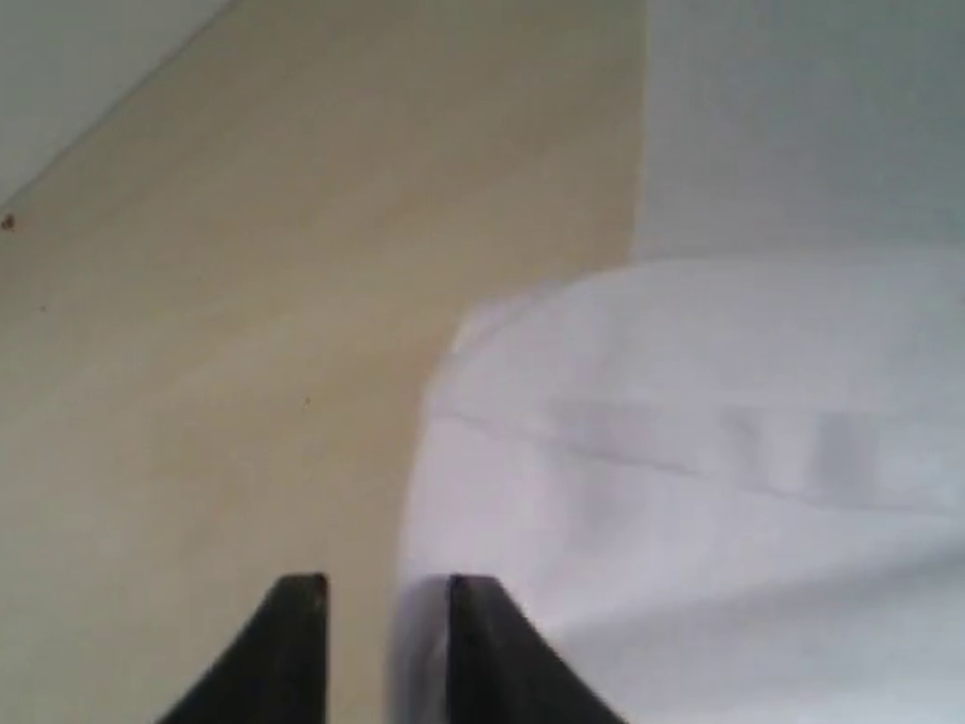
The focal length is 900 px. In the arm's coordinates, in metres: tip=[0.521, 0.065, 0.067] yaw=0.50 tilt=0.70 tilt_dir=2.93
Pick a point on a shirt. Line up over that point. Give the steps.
Shirt: at (719, 550)
Going straight down, the gripper lands at: (624, 575)
Error right in the image ≈ 0.020 m
Error up in the image ≈ 0.007 m
Image right, in the arm's axes = (cos(yaw), sin(yaw)) = (cos(0.50), sin(0.50)) = (0.878, 0.479)
Image up, in the arm's axes = (-sin(yaw), cos(yaw)) = (-0.479, 0.878)
Move = error right · image right + error up · image up = 0.020 · (0.878, 0.479) + 0.007 · (-0.479, 0.878) = (0.014, 0.016) m
Target = tip + move = (0.521, 0.065) + (0.014, 0.016) = (0.535, 0.081) m
Length of the move = √(0.014² + 0.016²) = 0.021 m
Lined up before moving (within 0.02 m)? 0.021 ≥ 0.02, so no
